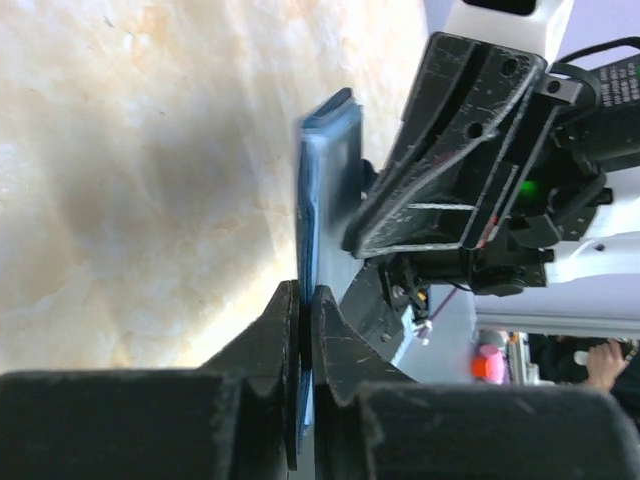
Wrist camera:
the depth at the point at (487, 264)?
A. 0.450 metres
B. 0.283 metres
A.
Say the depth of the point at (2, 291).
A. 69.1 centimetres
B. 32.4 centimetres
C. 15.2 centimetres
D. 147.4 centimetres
C.
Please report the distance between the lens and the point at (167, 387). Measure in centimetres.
3.2 centimetres
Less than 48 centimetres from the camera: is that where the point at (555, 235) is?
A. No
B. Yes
B.
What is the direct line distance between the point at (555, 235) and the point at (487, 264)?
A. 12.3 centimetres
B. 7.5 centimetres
A.
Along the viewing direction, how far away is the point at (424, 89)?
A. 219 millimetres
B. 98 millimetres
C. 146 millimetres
A.
